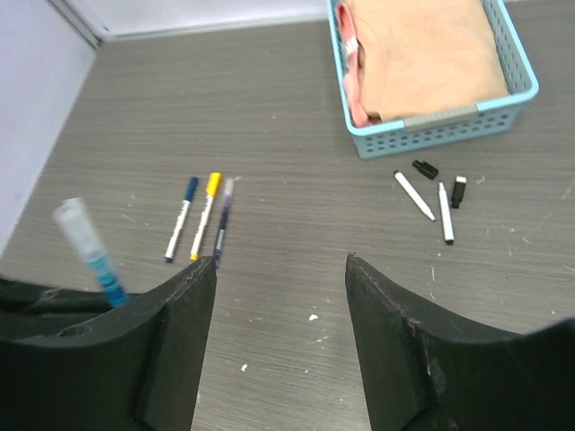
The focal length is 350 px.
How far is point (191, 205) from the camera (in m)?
0.552
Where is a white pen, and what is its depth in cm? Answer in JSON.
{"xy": [400, 177], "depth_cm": 46.4}
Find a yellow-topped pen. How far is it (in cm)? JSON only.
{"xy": [212, 186], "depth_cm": 54.2}
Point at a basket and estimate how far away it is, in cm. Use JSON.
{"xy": [490, 117], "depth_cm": 41.6}
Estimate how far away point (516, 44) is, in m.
0.405
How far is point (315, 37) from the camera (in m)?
0.613
